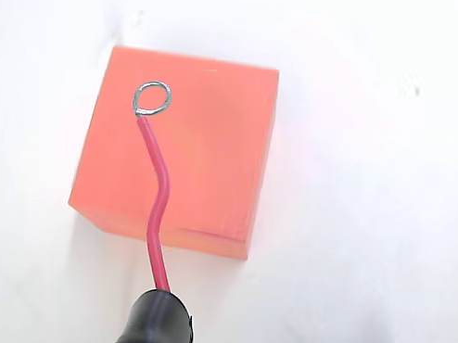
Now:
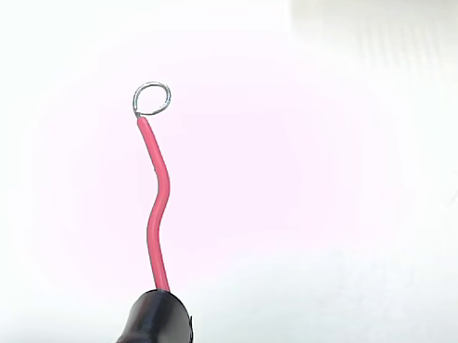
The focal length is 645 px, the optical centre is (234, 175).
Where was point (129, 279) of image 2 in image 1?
out of view
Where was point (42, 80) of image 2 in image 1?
out of view
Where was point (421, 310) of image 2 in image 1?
out of view
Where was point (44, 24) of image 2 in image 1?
out of view
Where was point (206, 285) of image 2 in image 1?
out of view
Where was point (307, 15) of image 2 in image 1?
out of view
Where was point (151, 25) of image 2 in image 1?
out of view
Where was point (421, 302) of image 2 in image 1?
out of view
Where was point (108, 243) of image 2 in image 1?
out of view
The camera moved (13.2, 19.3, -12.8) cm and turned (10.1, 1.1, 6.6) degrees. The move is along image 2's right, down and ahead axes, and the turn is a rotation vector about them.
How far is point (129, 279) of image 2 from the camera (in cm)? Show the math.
In image 1: out of view, so can't triangulate
Estimated depth ≈ 20.4 cm
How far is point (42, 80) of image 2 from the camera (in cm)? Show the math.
In image 1: out of view, so can't triangulate
Estimated depth ≈ 24.1 cm
